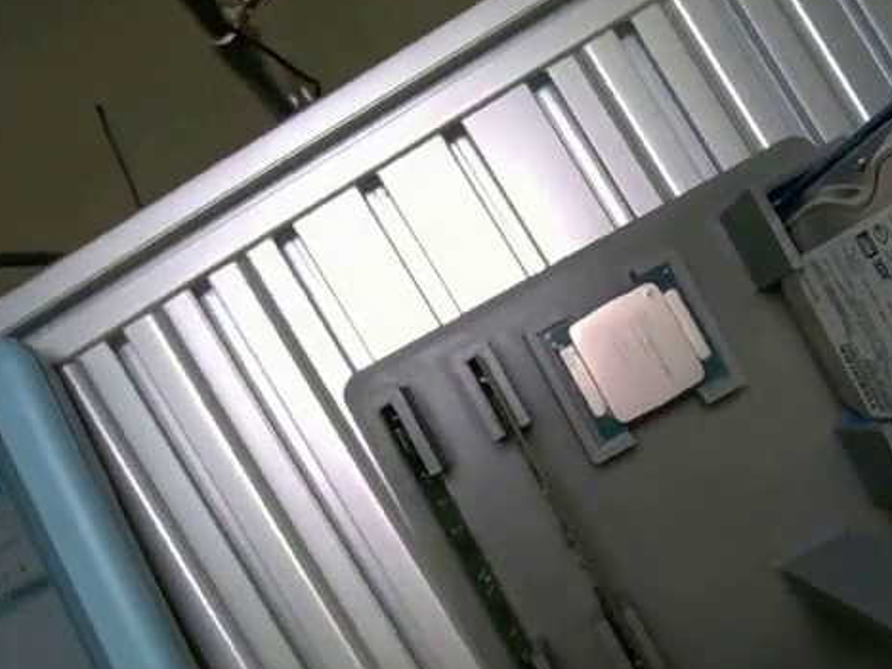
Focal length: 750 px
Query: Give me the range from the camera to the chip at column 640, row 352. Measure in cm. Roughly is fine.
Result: Approx. 28 centimeters
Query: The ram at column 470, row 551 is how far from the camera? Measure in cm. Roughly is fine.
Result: Approx. 28 centimeters
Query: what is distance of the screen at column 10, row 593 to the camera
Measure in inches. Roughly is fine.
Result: Approx. 11 inches
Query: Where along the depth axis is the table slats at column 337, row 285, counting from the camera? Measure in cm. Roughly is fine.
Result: Approx. 30 centimeters
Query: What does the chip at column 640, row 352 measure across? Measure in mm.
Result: Approx. 38 millimeters
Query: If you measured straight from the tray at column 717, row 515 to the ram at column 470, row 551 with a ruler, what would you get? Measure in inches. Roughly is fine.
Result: Approx. 4 inches
